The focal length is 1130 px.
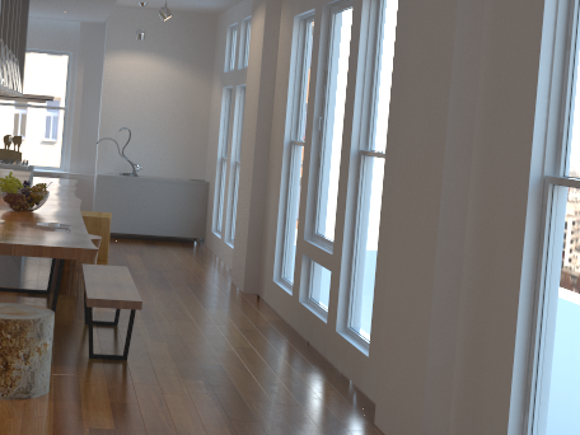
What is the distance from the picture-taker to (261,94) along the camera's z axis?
9.60 meters

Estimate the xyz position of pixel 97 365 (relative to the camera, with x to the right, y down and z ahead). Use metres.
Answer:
(-1.11, 0.85, 6.46)

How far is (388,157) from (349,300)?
1205 mm

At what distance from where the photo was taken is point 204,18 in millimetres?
13314

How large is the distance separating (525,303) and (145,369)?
2699 mm

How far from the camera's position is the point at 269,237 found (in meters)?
9.41

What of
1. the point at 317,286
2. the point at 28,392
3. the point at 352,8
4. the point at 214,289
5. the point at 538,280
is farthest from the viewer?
the point at 214,289

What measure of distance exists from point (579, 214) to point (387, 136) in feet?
7.22

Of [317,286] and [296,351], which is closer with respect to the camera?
[296,351]

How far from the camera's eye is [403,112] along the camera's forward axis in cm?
561

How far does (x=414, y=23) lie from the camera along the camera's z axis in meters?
5.54

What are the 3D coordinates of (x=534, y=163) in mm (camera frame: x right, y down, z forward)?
(934, -211, 4441)

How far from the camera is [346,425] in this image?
18.7 ft

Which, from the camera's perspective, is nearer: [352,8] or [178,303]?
[352,8]

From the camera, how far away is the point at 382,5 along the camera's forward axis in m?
6.95

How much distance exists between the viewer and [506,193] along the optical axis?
4.65m

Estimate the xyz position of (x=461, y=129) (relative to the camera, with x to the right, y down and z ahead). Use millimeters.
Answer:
(743, -389, 5016)

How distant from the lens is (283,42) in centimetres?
934

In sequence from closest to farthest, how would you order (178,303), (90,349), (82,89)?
1. (90,349)
2. (178,303)
3. (82,89)

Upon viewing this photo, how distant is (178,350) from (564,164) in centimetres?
336

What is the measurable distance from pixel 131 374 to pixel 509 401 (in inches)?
98.5

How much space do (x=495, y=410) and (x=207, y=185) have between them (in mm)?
8704

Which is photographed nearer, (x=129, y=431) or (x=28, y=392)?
(x=129, y=431)
